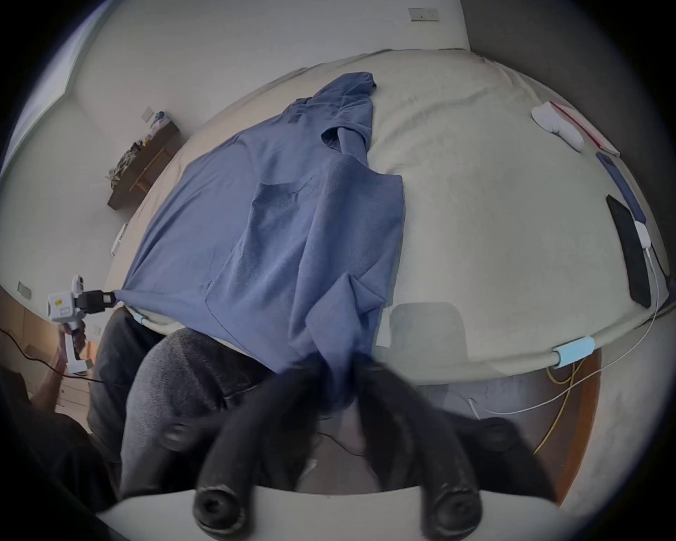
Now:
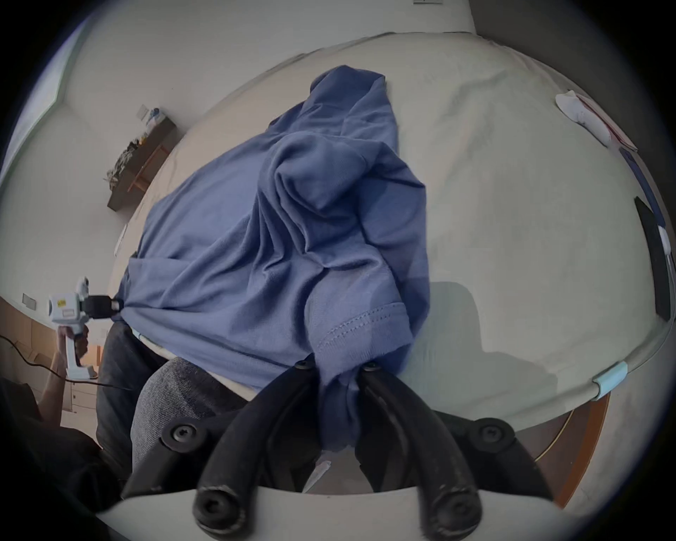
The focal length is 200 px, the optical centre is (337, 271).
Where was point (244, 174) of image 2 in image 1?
[256, 179]
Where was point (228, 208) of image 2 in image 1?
[242, 207]
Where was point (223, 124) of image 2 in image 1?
[230, 132]
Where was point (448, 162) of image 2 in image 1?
[428, 172]
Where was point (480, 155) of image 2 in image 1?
[456, 167]
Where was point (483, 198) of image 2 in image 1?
[455, 200]
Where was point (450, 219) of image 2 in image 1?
[427, 216]
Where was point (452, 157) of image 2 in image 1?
[432, 169]
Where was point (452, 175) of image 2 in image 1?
[431, 183]
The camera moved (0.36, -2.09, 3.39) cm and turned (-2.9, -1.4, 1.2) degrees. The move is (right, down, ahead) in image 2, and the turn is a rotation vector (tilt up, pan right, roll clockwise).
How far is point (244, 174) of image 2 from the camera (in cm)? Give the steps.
Same point in image 1: (256, 179)
Lens distortion: too large to triangulate
Depth: about 20.9 cm
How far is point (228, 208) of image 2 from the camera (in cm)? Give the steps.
Same point in image 1: (242, 207)
Lens distortion: too large to triangulate
Depth: about 19.7 cm
